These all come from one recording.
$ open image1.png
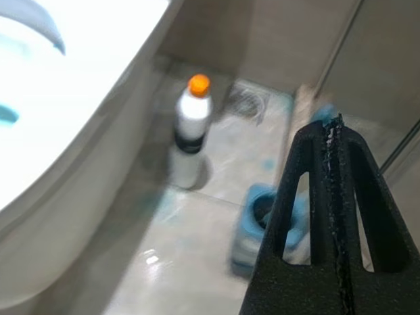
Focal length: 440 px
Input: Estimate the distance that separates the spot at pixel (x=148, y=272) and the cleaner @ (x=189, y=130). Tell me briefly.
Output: Estimated: 10.7 in.
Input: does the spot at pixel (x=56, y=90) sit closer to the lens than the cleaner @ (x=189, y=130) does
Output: Yep
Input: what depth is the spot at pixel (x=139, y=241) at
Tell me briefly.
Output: Roughly 33.5 in from the viewpoint.
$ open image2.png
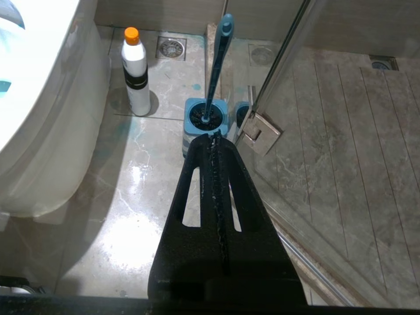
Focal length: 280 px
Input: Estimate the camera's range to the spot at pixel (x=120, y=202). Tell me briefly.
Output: About 28.2 in.
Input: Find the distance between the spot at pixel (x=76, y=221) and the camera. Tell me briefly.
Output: Its depth is about 26.8 in.
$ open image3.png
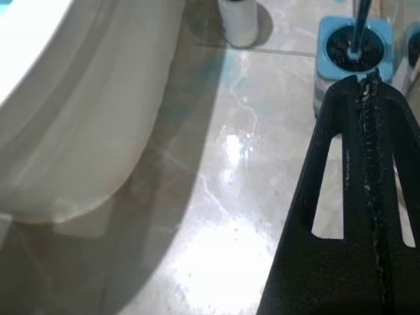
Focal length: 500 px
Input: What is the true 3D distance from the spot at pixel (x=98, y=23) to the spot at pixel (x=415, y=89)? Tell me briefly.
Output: Close to 13.1 in.
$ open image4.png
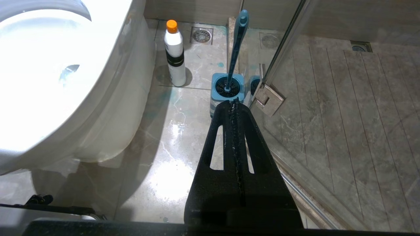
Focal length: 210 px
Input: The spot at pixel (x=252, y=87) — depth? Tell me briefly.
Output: Its depth is about 21.7 in.
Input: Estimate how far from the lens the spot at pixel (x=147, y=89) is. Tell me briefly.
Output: Roughly 32.4 in from the viewpoint.
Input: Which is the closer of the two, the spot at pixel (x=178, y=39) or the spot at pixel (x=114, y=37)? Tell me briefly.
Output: The spot at pixel (x=114, y=37) is closest.
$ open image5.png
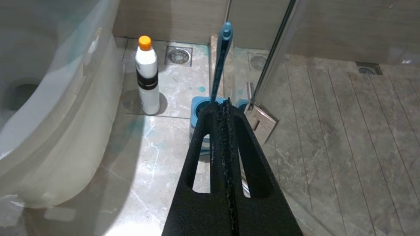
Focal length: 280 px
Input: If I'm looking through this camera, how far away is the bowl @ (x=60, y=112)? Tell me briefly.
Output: 16.7 in or so.
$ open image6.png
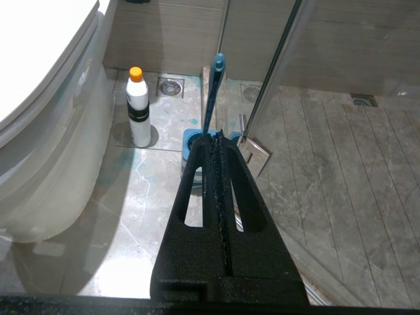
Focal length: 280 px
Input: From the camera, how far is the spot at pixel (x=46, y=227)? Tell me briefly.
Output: Depth: 25.4 in.
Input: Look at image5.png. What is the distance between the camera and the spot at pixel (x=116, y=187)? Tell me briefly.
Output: Roughly 29.5 in.
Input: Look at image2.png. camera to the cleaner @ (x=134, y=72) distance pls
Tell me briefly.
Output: Close to 26.3 in.
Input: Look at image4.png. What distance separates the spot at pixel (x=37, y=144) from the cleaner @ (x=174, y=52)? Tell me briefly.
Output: ~18.2 in
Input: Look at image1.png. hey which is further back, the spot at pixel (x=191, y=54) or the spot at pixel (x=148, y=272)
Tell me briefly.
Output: The more distant is the spot at pixel (x=191, y=54).
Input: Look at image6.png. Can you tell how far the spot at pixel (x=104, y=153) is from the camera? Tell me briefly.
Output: It's 33.5 in away.
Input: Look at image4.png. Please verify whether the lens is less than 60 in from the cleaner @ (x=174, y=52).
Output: Yep
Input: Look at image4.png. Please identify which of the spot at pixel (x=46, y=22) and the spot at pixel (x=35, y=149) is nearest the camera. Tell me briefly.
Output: Looks like the spot at pixel (x=35, y=149).
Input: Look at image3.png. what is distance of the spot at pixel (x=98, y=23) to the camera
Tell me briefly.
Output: Depth: 18.5 in.
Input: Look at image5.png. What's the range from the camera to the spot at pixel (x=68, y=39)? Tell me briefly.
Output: The spot at pixel (x=68, y=39) sits about 19.0 in away.
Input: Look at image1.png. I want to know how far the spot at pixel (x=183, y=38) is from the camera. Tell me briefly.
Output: I'd say 42.5 in.
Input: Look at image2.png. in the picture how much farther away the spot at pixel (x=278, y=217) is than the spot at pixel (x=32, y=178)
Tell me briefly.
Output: by 10.0 in
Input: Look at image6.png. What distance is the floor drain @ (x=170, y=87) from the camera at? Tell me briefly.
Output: Around 41.7 in.
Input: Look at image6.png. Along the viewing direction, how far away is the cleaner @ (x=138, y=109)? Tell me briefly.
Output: Looks like 29.5 in.
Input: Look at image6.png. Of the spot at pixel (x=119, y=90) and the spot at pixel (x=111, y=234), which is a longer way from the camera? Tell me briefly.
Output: Probably the spot at pixel (x=119, y=90).
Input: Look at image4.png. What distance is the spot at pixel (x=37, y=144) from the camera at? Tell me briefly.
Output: It's 12.3 in away.
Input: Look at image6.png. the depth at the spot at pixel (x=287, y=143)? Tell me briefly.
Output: 19.3 in from the camera.
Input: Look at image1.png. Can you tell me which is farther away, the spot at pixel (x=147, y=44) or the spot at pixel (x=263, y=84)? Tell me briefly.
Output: The spot at pixel (x=263, y=84) sits farther back.
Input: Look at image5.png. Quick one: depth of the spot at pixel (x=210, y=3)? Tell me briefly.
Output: About 38.4 in.
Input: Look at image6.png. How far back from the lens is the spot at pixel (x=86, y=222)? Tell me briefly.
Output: Maybe 28.9 in.
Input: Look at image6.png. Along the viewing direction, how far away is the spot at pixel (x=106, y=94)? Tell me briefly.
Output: 34.1 in.
